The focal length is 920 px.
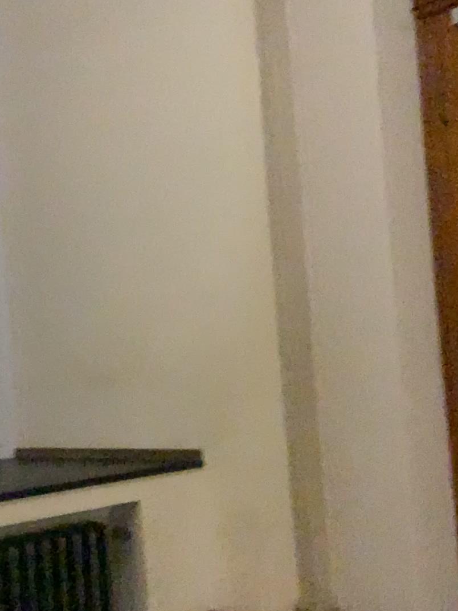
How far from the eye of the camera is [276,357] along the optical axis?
4.00 m

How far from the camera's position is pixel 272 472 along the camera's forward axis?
3986mm

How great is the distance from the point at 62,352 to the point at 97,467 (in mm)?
715

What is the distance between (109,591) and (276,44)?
98.5 inches

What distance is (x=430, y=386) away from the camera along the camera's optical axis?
374 cm

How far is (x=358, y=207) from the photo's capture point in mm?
3763

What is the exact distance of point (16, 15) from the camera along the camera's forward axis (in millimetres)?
4619

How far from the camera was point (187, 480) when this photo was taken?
13.2 ft

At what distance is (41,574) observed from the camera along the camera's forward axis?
3.74m

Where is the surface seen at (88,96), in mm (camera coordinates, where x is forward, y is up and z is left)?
(4409, 1014, 680)

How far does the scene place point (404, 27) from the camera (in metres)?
3.76

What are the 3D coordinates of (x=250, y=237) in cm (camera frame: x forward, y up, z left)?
(398, 30, -9)

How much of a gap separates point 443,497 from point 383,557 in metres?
0.35

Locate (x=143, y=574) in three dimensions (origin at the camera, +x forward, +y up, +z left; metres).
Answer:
(3.95, -1.17, 0.37)

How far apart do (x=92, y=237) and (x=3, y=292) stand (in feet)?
2.01

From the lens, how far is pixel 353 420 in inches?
152
